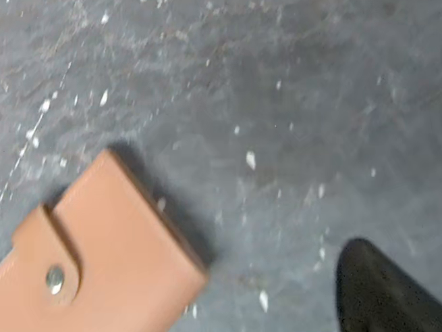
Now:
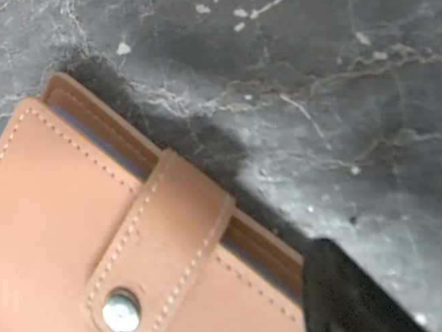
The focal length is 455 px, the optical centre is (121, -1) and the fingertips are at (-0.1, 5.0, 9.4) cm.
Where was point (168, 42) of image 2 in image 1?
[126, 13]
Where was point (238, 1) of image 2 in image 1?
out of view
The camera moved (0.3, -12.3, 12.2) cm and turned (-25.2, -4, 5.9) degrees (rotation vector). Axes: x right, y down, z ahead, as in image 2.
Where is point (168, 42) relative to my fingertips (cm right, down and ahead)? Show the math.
Same point in image 1: (126, 13)
Lens distortion: small
Corrected for the turn = (126, 13) rotated by (25.2, 4, -5.9) degrees = (151, -201)
Shift in y = -201 - 42 = -243 px
Pixels from centre = -201 - (-1) = -200 px
Depth = (focal length * move down - pixels from centre * move ahead) / shift = (455 * (-12.3) - (-200) * 12.2) / (-243) = (-5596.5 - (-2440)) / (-243) = -3156.5 / (-243) = 13.0 cm
Right of the camera = (x - centre x) * depth / focal length = (168 - 121) * 13.0 / 455 = 1.3 cm
Down from the camera = (y - centre y) * depth / focal length = (42 - (-1)) * 13.0 / 455 = 1.2 cm
Offset = (right, down, depth) - fingertips = (1.3, 1.2, 13.0) - (-0.1, 5.0, 9.4) = (1.4, -3.8, 3.6) cm
Would the fingertips close on that exact spot? no
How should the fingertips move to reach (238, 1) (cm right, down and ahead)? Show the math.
Same point in image 1: out of view, so can't triangulate
Estimated depth: about 12.3 cm
Right of the camera = (x - centre x) * depth / focal length = (238 - 121) * 12.3 / 455 = 3.2 cm
Down from the camera = (y - centre y) * depth / focal length = (1 - (-1)) * 12.3 / 455 = 0.1 cm
Offset = (right, down, depth) - fingertips = (3.2, 0.1, 12.3) - (-0.1, 5.0, 9.4) = (3.3, -4.9, 2.9) cm
Would the fingertips close on that exact spot? no
